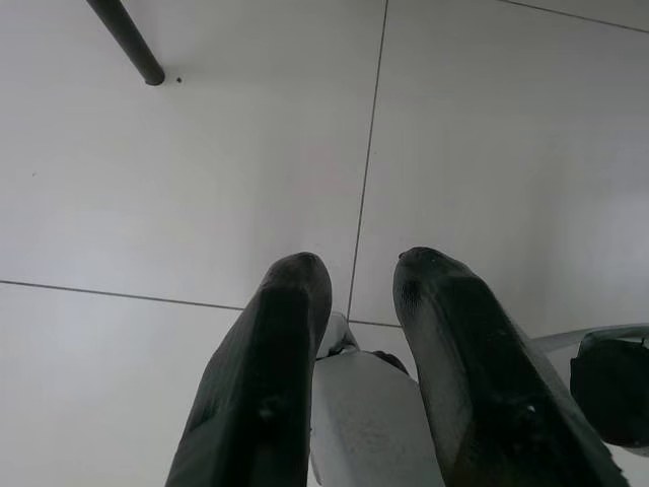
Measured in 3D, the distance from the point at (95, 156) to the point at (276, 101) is twenty-eight centimetres.
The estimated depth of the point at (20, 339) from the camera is fifty-nine centimetres.
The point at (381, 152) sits sixty-six centimetres from the camera.
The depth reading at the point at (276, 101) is sixty-three centimetres.
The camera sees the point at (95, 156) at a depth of sixty centimetres.
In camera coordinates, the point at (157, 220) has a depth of sixty-one centimetres.
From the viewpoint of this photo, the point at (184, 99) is sixty-one centimetres away.
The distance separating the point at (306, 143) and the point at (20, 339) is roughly fifty-one centimetres.
